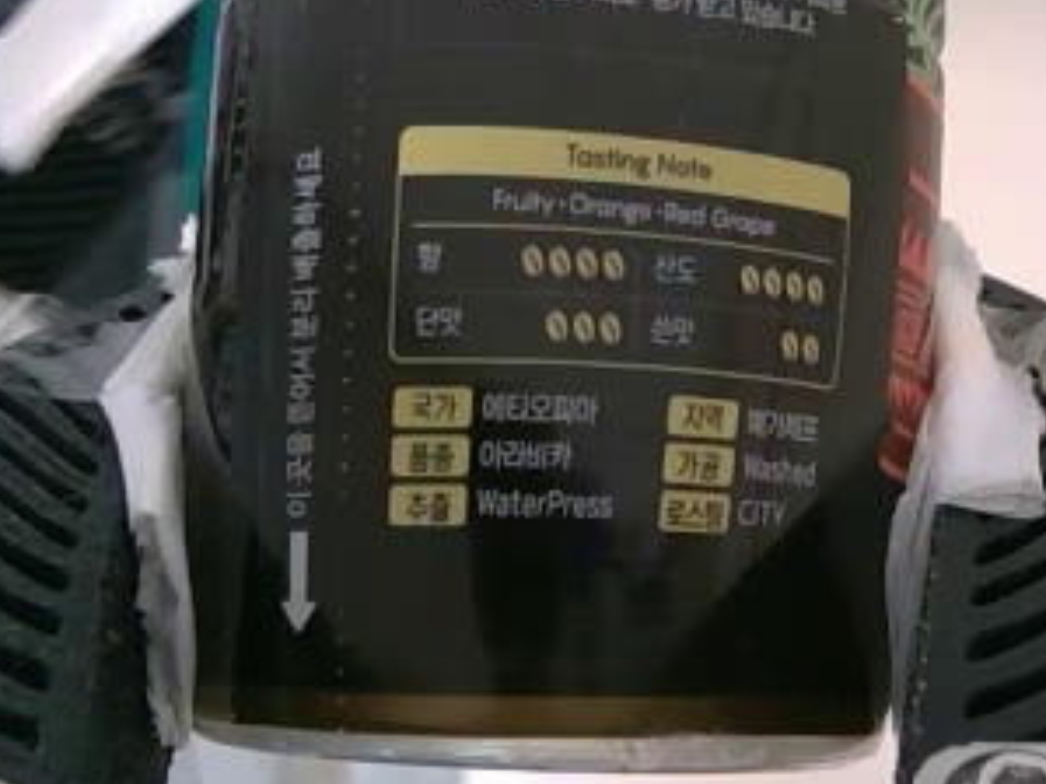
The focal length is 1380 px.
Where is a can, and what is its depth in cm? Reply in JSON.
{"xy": [561, 288], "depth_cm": 9.1}
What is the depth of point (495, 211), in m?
0.09
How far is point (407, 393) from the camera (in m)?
0.09
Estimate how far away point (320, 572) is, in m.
0.09
